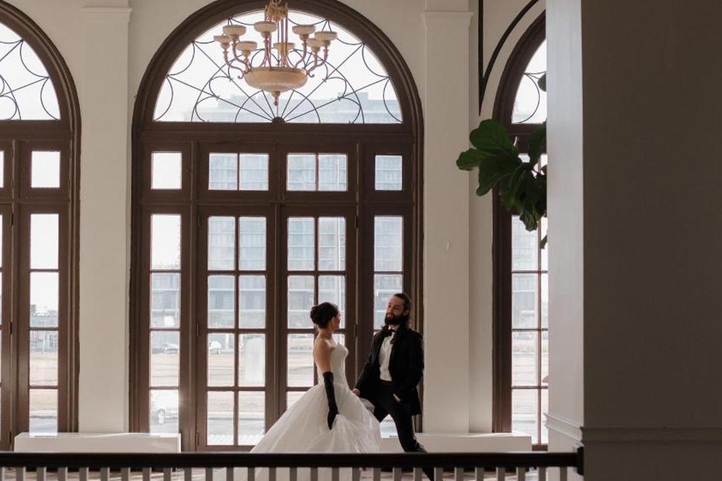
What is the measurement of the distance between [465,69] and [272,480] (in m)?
6.30

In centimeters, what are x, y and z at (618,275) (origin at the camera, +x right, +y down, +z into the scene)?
(119, 16, 532)

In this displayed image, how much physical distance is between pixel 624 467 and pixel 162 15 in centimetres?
695

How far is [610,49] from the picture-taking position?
538 centimetres

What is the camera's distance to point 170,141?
10690 millimetres

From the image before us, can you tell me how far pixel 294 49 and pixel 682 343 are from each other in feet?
14.9

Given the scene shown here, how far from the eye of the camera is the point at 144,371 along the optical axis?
10.6m

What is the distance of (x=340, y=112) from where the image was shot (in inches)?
427

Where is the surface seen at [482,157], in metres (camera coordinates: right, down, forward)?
(0.72, -0.49, 6.87)

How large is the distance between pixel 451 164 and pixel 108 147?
3.13m

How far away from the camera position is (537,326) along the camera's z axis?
35.2 ft

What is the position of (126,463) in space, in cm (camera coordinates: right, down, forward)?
(-106, 101, 515)

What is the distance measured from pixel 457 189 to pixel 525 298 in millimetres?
1220

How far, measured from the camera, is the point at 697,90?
5.40m

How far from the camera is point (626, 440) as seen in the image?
17.3 feet

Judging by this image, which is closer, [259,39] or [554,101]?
[554,101]

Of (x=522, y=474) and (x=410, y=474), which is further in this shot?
(x=410, y=474)

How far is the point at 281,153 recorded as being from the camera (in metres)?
10.8

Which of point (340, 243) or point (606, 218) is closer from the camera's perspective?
point (606, 218)

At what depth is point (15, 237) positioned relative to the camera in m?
10.6

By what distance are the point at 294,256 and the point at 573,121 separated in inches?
219
